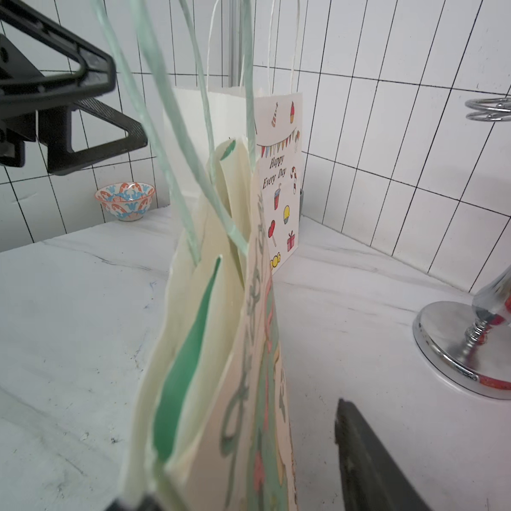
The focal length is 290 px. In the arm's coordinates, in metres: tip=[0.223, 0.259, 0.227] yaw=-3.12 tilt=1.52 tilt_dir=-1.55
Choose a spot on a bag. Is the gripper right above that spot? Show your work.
Bag: at (210, 456)
Going straight down, the gripper lands: below the picture
Error right in the picture ≈ -0.012 m
Error up in the picture ≈ -0.035 m, ignoring height (the point only appears above the landing spot because of the viewpoint)
Picture right, in the arm's axes = (cos(yaw), sin(yaw)) = (cos(-3.12), sin(-3.12)) = (-1.000, -0.022)
Picture up, in the arm's axes = (-sin(yaw), cos(yaw)) = (0.022, -1.000)
Move = error right * picture right + error up * picture up = -0.012 * (-1.000, -0.022) + (-0.035) * (0.022, -1.000) = (0.011, 0.035) m
Goal = tip + move = (0.223, 0.259) + (0.011, 0.035) = (0.234, 0.294) m
Length of the move = sqrt(0.011^2 + 0.035^2) = 0.037 m
Lined up (within 0.02 m)? 0.037 >= 0.02, so no
